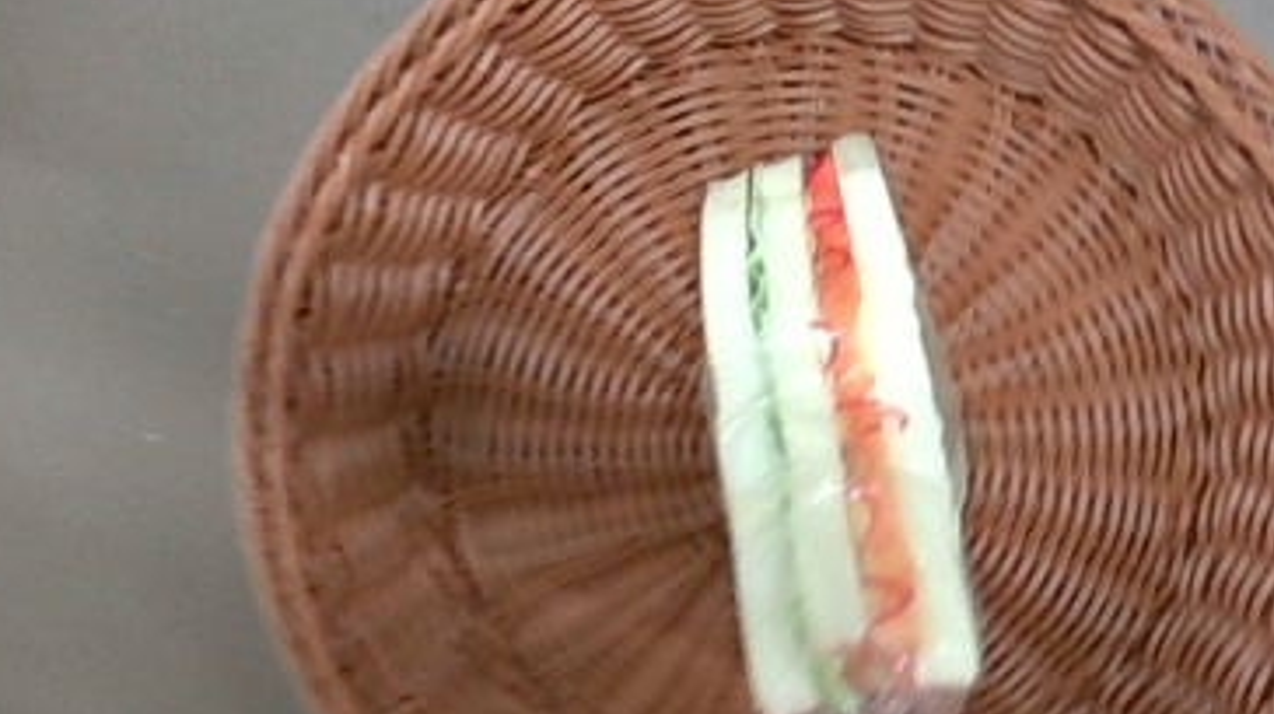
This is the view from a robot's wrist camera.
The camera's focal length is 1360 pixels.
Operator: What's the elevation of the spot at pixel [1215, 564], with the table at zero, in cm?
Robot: 2.3
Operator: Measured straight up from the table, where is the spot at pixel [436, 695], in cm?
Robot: 3.2
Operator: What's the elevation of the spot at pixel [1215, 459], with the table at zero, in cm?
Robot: 1.7
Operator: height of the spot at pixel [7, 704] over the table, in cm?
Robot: 0.0
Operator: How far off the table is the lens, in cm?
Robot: 38.8
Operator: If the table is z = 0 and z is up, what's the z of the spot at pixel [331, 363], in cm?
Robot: 3.9
